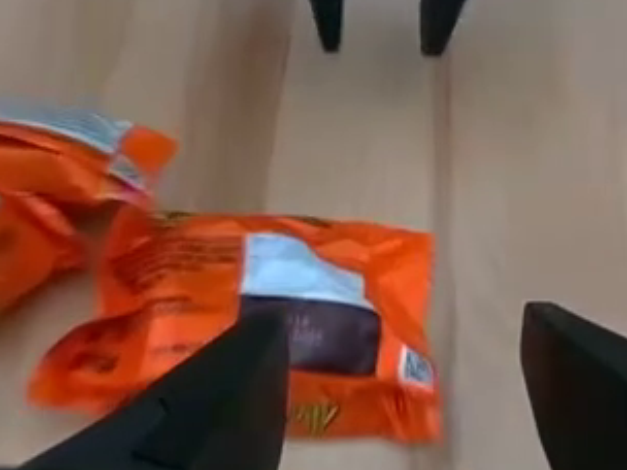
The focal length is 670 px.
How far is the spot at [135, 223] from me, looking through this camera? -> Roughly 14.6 centimetres.
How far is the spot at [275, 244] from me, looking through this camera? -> Roughly 14.8 centimetres.
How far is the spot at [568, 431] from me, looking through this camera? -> Roughly 8.8 centimetres.
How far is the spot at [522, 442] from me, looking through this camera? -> Roughly 14.7 centimetres.
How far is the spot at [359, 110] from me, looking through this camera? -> Roughly 18.8 centimetres.
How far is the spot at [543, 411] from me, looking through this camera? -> Roughly 9.6 centimetres.
